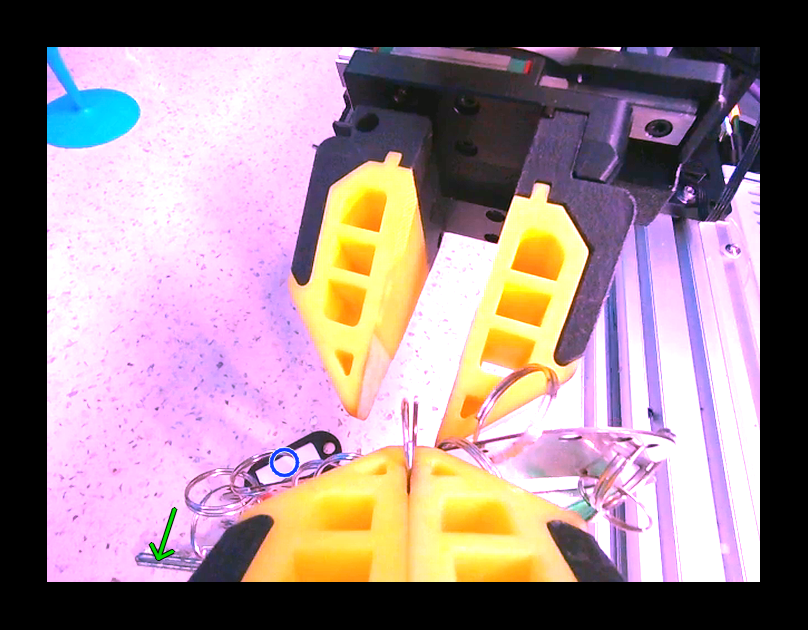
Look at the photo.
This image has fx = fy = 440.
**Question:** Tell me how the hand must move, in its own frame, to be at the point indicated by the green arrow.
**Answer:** It needs 11.0 cm to the left, 10.9 cm down and 5.0 cm forward.

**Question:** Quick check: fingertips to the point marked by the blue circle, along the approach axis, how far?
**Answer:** Looks like 8.6 cm.

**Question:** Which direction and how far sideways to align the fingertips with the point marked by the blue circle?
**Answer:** Approximately 6.0 cm to the left.

